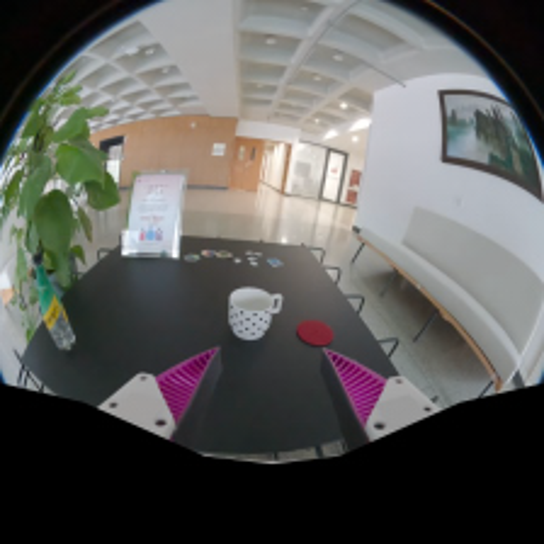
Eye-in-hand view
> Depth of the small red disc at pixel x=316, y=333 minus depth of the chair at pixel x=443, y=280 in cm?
About -53.7 centimeters
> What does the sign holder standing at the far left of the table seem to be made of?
Clear plastic or acrylic
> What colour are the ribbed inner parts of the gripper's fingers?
Magenta pink
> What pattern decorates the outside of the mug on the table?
It has dark polka dots on a white background.
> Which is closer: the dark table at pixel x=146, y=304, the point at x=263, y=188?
The dark table at pixel x=146, y=304
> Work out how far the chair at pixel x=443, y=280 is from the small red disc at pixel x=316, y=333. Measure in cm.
About 111.9 centimeters
